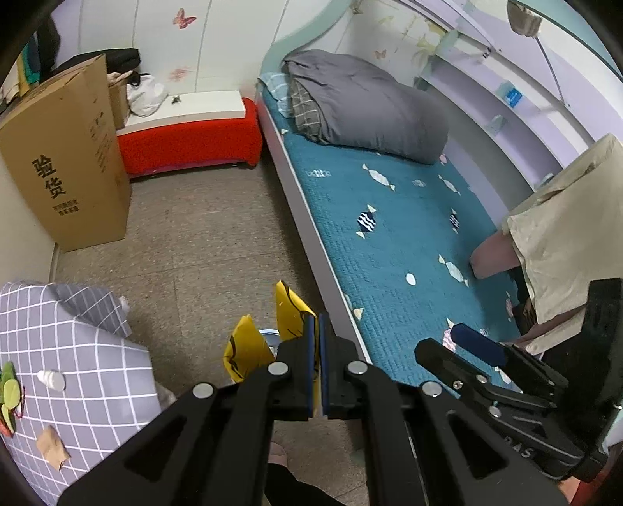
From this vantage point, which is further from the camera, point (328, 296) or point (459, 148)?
point (459, 148)

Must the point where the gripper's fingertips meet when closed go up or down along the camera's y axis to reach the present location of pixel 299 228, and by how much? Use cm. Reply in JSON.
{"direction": "up", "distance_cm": 15.1}

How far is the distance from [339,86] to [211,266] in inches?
37.95

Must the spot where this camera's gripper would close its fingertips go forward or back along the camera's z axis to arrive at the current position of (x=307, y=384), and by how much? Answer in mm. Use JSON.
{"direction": "back", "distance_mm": 58}

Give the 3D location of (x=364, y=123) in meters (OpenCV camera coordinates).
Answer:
(0.209, -0.571, 0.867)

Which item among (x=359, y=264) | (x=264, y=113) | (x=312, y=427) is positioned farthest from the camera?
(x=264, y=113)

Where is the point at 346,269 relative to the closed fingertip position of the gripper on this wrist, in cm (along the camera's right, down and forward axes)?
(9.2, -1.0, 54.4)

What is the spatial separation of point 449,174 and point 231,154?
1.279 meters

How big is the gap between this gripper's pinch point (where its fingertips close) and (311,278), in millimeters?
973

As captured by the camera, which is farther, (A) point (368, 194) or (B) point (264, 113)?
(B) point (264, 113)

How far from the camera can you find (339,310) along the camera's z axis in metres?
0.683

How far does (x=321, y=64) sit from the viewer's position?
2.957 ft

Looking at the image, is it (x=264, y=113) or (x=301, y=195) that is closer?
(x=301, y=195)

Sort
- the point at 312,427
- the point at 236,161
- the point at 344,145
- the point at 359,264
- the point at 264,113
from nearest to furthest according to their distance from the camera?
the point at 359,264 < the point at 312,427 < the point at 344,145 < the point at 264,113 < the point at 236,161

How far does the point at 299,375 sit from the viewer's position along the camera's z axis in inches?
3.05

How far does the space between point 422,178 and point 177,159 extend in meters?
1.271

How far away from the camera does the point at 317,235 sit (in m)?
0.742

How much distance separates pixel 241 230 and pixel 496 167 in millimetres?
1505

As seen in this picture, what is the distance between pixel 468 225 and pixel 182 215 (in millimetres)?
1438

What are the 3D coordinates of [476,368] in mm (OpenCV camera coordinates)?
(89, 59, 100)

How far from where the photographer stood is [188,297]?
885mm

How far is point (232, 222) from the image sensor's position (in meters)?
1.122

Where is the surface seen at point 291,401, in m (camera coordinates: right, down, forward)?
(-0.007, 0.045, 0.066)

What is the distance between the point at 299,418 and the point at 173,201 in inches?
50.89

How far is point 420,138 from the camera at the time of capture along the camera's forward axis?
97.8cm

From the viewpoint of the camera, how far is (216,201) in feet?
3.778

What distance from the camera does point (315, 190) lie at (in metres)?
0.793
